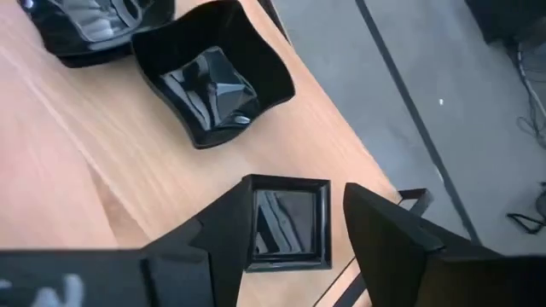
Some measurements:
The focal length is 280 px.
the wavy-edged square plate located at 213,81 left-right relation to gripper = left
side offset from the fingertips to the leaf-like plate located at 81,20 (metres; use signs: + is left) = 0.130
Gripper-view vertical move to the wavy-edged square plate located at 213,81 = up
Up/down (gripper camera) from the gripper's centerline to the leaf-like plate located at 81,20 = up
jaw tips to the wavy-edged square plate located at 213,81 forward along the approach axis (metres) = 0.115
